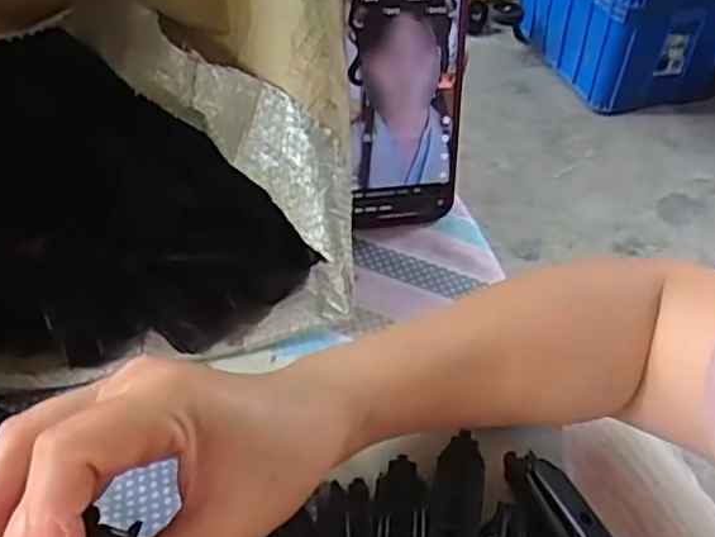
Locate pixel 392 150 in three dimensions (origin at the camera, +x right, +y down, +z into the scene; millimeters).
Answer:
(22, -72, 451)

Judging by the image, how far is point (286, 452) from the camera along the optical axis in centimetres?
24.4

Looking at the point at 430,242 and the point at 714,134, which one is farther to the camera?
the point at 714,134

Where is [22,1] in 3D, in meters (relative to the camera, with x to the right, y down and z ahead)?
(-0.176, -0.139, 0.394)

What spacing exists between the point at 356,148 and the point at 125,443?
271 millimetres

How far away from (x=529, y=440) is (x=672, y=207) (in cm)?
171.3

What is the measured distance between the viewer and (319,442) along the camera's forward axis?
10.01 inches

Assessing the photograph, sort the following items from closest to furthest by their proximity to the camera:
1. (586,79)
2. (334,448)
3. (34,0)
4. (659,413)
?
(334,448), (659,413), (34,0), (586,79)

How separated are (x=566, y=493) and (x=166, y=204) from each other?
264mm

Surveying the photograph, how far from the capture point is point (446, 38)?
1.403 ft

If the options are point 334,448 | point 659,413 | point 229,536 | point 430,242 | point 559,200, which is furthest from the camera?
point 559,200

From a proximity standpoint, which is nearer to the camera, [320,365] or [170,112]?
[320,365]

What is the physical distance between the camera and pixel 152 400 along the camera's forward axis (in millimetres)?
217

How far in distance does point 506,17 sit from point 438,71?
2.25 m

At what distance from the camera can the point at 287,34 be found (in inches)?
14.88

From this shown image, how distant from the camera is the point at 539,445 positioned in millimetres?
347

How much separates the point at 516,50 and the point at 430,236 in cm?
227.9

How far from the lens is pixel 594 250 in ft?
5.88

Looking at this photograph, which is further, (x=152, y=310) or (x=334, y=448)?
(x=152, y=310)

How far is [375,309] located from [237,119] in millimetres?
128

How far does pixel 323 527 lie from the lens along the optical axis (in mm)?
300

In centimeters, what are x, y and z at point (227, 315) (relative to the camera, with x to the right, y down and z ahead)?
(-6.9, 2.6, 38.9)

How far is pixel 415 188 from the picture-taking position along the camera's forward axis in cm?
46.5
